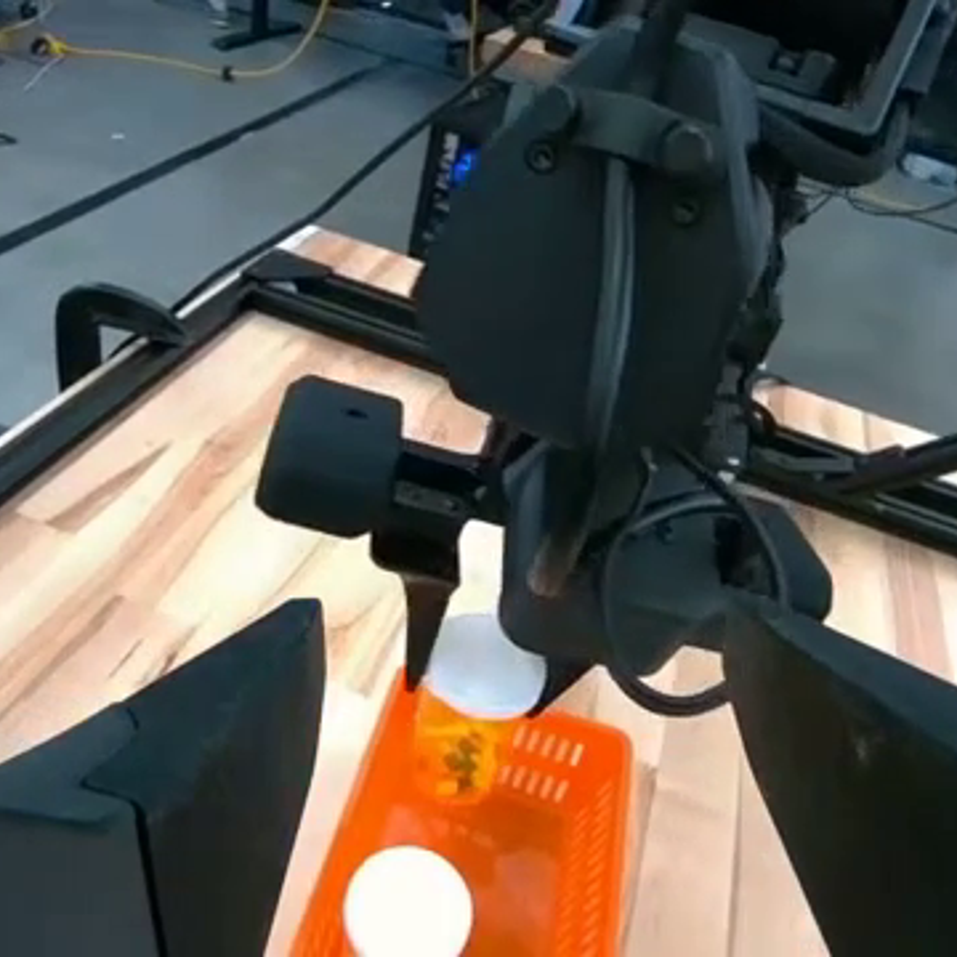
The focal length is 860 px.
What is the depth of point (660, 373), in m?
0.156
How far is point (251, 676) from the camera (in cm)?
8.1
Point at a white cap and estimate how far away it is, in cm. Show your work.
Location: (410, 899)
Edge pixels: (344, 901), (471, 901)
Apparent size = 471 - 344 = 127 px
Actual size ≈ 4.6 cm
Depth = focal length * actual size / apparent size = 860 * 4.6 / 127 = 31.1 cm
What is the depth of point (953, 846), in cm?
6.5
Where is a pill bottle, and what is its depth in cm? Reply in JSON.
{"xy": [482, 687], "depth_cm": 30.4}
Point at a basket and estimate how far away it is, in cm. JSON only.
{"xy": [535, 841], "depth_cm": 40.4}
